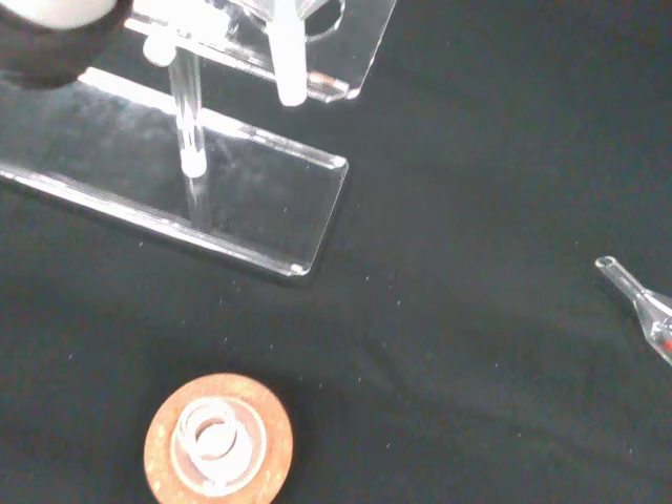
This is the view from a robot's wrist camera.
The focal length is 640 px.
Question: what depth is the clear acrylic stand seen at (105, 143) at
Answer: 44.9 centimeters

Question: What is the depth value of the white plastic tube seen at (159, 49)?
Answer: 30.5 centimeters

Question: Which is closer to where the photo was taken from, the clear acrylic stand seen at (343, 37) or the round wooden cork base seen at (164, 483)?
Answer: the clear acrylic stand

